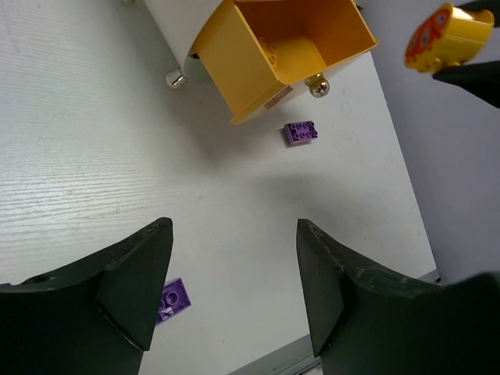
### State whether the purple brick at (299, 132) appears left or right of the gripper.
right

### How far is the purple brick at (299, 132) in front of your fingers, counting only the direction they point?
30.8 centimeters

